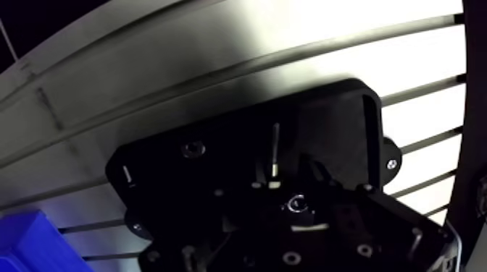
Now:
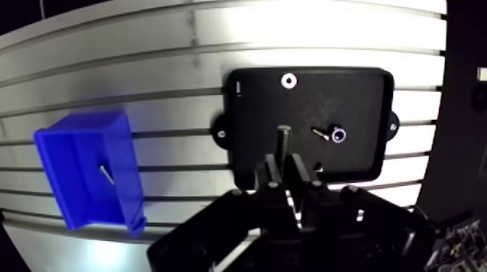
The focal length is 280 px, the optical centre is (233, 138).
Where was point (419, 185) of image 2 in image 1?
[446, 212]
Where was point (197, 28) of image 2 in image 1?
[54, 108]
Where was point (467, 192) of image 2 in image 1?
out of view
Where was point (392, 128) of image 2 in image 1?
[390, 166]
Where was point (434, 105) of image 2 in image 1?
[457, 106]
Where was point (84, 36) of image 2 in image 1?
out of view
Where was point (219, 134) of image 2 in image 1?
[136, 227]
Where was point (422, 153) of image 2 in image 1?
[446, 174]
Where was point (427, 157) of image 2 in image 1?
[453, 177]
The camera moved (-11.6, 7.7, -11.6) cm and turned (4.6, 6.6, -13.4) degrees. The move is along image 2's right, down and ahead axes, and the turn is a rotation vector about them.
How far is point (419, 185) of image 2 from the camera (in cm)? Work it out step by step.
Match in image 1: (446, 212)
Lens distortion: too large to triangulate
Estimated depth: about 36.7 cm
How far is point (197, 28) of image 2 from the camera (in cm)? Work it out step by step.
Match in image 1: (54, 108)
Lens distortion: too large to triangulate
Estimated depth: about 28.8 cm
